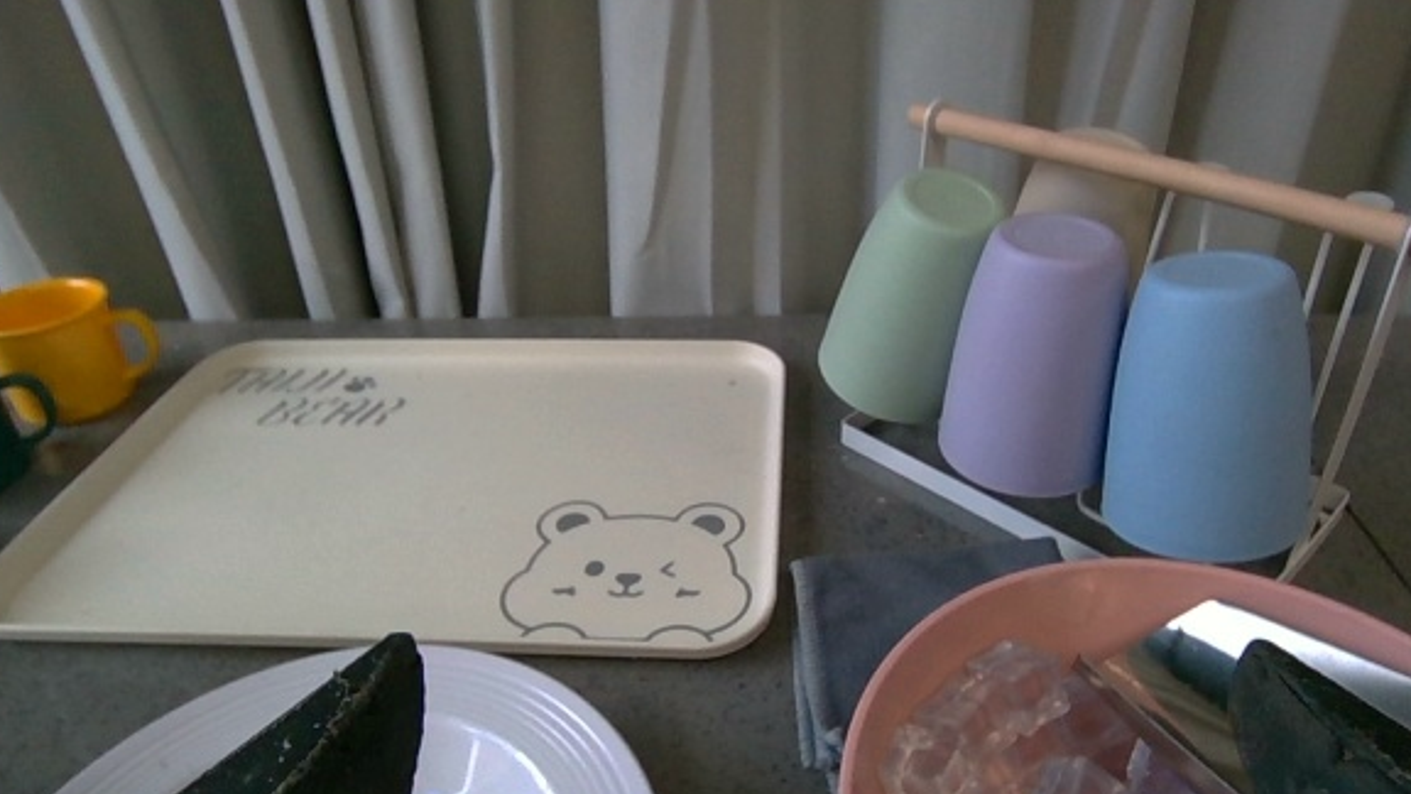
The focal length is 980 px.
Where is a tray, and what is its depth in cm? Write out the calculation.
Location: (510, 496)
Endpoints: (63, 494), (778, 499)
Size in pixels = √((778 − 63)² + (499 − 494)²) = 715 px
Actual size ≈ 38.3 cm
Depth = focal length × actual size / size in pixels = 980 × 38.3 / 715 = 52.5 cm
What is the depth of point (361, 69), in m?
0.601
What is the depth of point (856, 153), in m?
0.643
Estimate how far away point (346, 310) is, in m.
0.701
